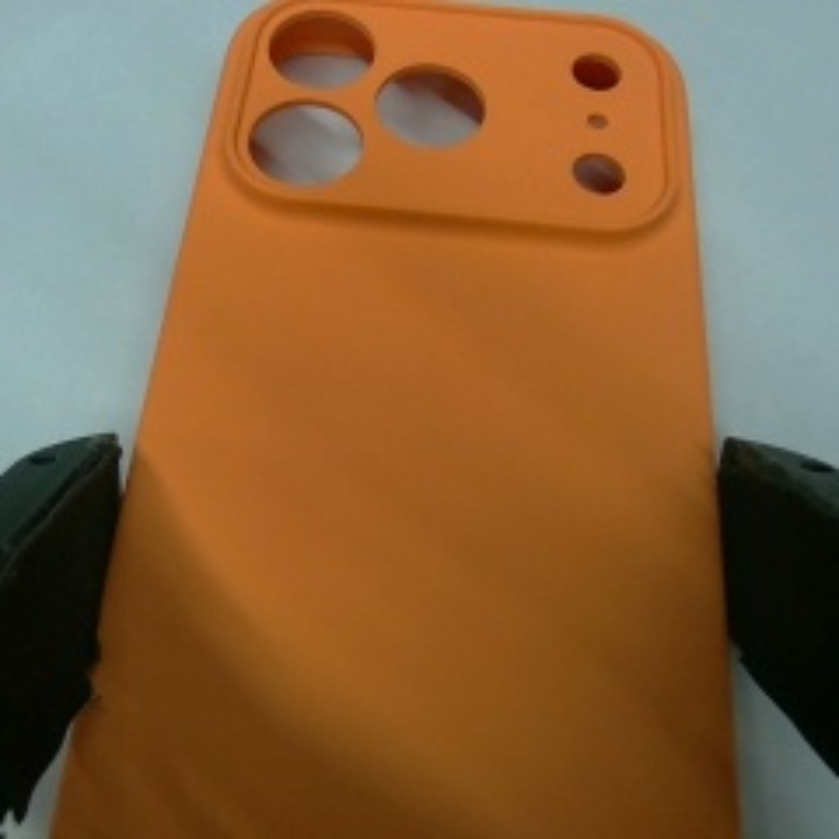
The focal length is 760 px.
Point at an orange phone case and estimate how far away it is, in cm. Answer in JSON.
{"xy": [417, 655], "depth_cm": 7.8}
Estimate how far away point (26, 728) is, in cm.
6.6
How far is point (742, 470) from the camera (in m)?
0.081
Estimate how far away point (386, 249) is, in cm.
9.7
